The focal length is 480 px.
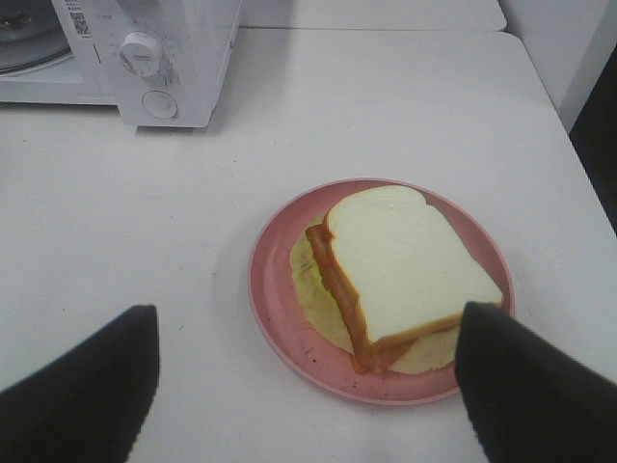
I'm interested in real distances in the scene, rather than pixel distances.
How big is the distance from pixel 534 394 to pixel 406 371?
0.27 m

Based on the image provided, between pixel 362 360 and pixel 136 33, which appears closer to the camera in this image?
pixel 362 360

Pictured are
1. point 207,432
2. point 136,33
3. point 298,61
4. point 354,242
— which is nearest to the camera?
point 207,432

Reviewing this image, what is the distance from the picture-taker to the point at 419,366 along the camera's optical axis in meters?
0.34

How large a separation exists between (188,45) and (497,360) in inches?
16.81

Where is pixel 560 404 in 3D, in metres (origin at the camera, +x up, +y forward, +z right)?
(-0.031, 0.079, 0.041)

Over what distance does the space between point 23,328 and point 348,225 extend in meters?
0.27

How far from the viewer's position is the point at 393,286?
353mm

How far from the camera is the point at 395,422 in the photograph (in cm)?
33.9

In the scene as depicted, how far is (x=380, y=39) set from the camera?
68.3 centimetres

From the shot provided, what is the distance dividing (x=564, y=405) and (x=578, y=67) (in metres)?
0.55

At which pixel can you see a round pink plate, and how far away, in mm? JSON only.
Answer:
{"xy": [275, 288], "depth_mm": 402}

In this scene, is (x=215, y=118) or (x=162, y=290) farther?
(x=215, y=118)

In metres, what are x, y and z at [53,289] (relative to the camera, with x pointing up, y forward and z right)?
(-0.066, 0.413, -0.217)

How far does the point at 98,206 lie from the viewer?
47.5cm

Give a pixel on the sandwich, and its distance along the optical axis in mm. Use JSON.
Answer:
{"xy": [405, 265], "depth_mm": 365}

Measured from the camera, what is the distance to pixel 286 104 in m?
0.58

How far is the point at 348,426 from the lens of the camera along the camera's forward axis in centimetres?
33.8

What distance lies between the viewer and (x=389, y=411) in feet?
1.13
